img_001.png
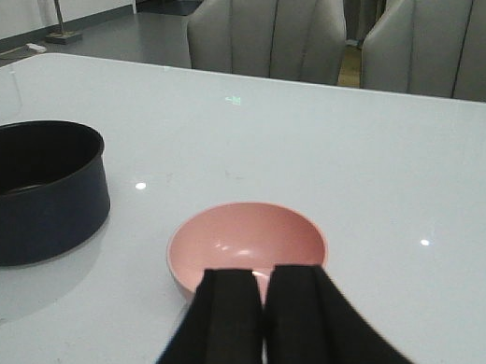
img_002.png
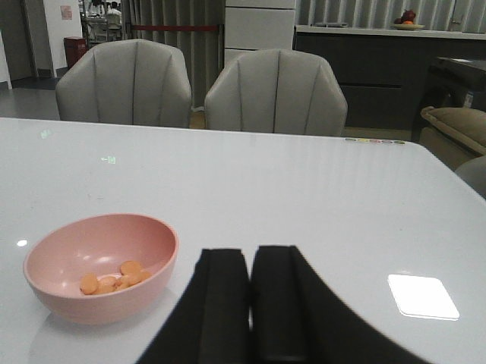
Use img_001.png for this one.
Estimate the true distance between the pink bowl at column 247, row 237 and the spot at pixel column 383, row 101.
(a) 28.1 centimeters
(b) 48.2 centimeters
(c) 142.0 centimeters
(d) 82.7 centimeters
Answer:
b
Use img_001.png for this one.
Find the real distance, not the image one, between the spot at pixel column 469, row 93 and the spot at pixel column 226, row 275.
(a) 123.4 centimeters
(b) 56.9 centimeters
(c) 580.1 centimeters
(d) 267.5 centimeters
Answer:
a
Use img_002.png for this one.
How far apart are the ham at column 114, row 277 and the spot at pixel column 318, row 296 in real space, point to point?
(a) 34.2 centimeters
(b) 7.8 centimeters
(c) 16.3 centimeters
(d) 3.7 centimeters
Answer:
a
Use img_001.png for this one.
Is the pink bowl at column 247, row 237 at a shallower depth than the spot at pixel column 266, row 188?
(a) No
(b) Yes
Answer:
b
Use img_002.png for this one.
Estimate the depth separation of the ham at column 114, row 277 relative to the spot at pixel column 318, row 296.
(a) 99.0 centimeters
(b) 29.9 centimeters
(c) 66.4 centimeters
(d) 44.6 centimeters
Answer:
b
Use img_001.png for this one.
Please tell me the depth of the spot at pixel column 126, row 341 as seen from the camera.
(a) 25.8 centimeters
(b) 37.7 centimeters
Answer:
b
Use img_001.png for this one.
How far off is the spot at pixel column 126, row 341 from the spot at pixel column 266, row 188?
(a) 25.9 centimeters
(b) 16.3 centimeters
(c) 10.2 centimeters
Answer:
a
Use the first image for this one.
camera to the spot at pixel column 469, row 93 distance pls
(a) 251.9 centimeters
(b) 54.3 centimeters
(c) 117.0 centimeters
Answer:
c
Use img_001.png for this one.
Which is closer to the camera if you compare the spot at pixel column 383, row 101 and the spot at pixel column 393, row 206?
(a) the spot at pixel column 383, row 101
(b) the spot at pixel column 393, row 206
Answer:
b
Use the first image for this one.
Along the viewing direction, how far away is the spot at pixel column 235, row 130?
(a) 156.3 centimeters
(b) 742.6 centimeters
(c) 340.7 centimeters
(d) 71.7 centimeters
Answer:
d
